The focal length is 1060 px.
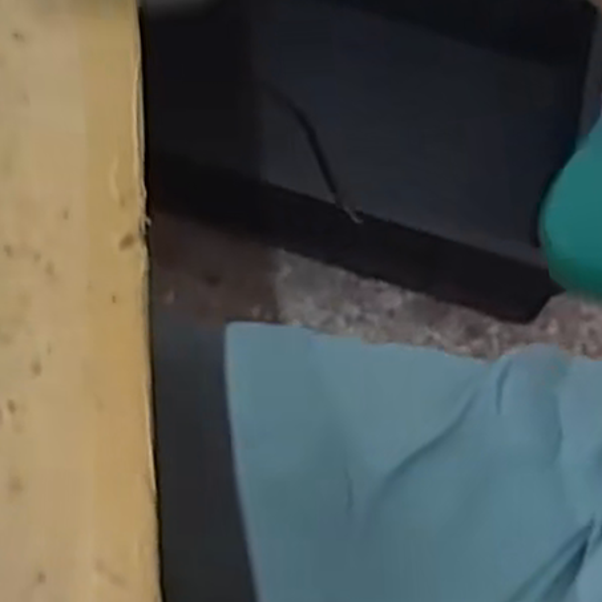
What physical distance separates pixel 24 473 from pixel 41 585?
0.92 inches

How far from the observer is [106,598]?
0.21 metres

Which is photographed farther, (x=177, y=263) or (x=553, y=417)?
(x=177, y=263)

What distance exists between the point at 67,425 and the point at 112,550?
30mm

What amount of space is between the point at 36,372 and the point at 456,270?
3.042 ft

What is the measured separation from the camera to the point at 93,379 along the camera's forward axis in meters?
0.23

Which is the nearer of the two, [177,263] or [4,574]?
[4,574]

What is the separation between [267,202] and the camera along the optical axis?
1.08 meters

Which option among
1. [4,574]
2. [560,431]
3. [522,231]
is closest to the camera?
[4,574]

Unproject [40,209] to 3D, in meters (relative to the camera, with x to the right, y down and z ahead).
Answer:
(-0.064, -0.022, 0.254)

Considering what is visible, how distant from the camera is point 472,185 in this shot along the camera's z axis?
3.502ft

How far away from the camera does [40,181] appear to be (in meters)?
0.26

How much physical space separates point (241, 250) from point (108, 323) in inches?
36.55

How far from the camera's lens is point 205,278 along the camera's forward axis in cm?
115.2

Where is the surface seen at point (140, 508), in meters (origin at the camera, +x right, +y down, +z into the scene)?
(-0.034, 0.043, 0.222)

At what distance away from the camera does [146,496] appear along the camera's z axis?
224 millimetres

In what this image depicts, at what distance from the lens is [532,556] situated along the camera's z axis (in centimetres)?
41.2

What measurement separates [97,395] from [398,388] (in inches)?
9.45

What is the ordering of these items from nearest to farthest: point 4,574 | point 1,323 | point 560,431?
1. point 4,574
2. point 1,323
3. point 560,431

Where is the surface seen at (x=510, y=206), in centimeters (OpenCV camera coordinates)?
(20.8, -9.5, 107.3)

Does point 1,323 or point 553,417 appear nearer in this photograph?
point 1,323

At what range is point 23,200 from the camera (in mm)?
255

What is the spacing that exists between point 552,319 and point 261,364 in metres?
0.80
